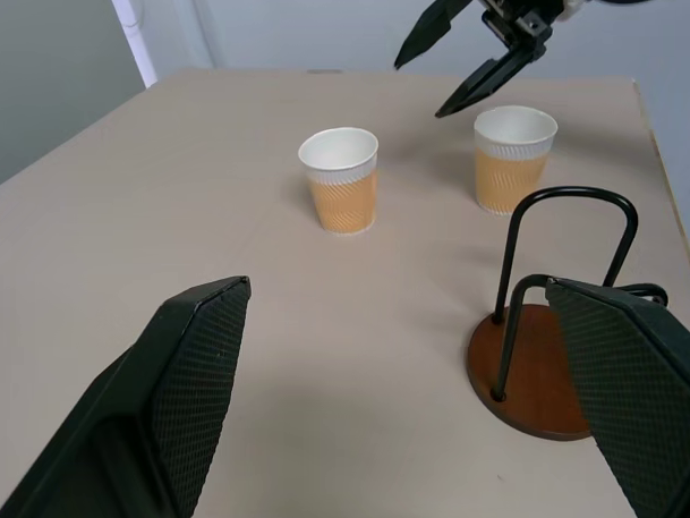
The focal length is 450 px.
Q: Depth estimate for the surface at (250, 254), please.
A: 17.1 inches.
Q: So how far away from us is the surface at (658, 218) in this picture?
A: 15.8 inches.
Q: From where this photo was taken, how far away is the surface at (551, 24)?
A: 11.6 inches.
